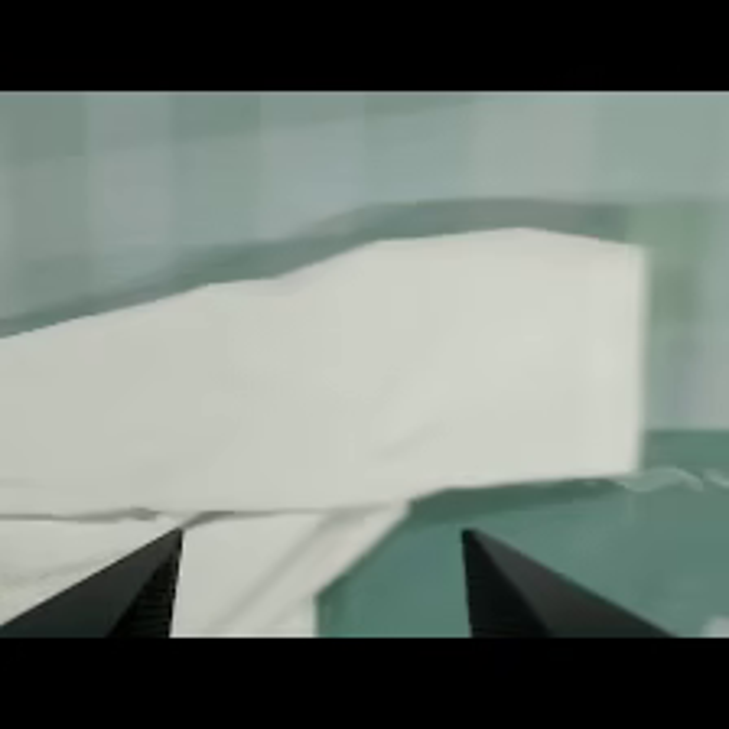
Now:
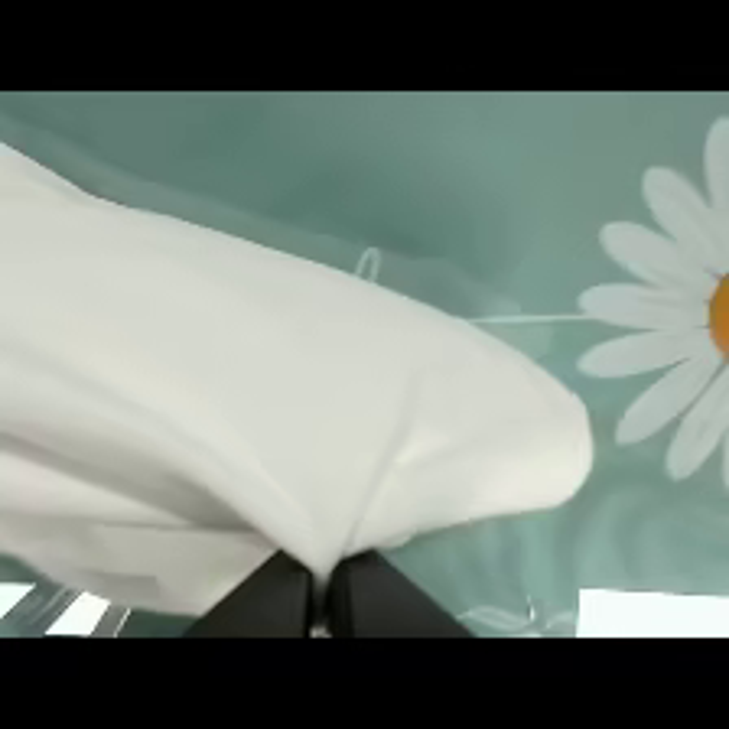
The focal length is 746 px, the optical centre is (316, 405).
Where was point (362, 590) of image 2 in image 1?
on the gripper
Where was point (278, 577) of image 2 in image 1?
on the gripper
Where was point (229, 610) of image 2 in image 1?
on the gripper
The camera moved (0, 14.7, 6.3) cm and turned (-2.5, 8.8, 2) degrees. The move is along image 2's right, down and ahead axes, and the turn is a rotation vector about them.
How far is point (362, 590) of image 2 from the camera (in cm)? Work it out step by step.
In image 1: it moves with the camera, so can't triangulate
Estimated depth ≈ 15.3 cm
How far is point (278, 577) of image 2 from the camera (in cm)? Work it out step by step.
In image 1: it moves with the camera, so can't triangulate
Estimated depth ≈ 15.9 cm
